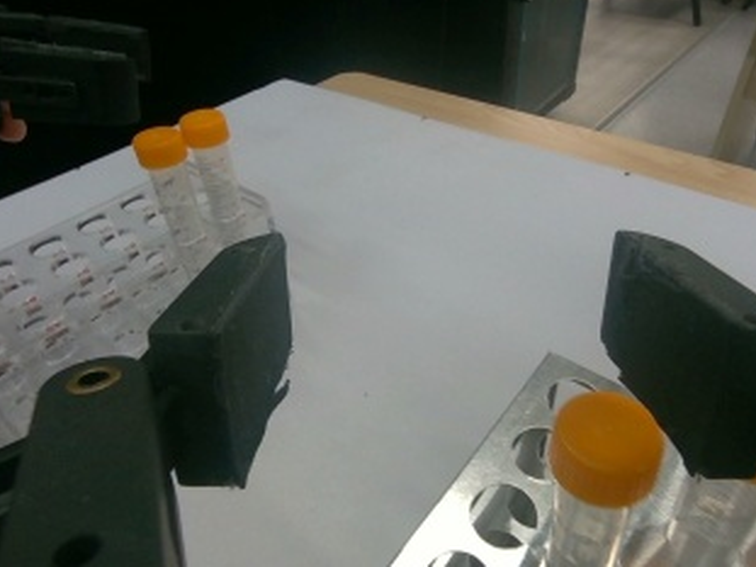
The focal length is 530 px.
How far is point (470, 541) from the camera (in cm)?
14.1
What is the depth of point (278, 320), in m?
0.09
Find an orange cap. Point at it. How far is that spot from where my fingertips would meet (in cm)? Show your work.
Where the fingertips would meet: at (451, 306), depth ≈ 11.2 cm
Orange cap: at (606, 436), depth ≈ 10.2 cm
Forward = object depth - fingertip depth = 10.2 - 11.2 = -1.0 cm
Right of the fingertips ≈ 2.9 cm
Down from the fingertips ≈ 2.5 cm
Total distance = √(forward² + right² + down²) = √((-1.0)² + 2.9² + 2.5²) = 4.0 cm
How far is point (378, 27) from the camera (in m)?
1.29
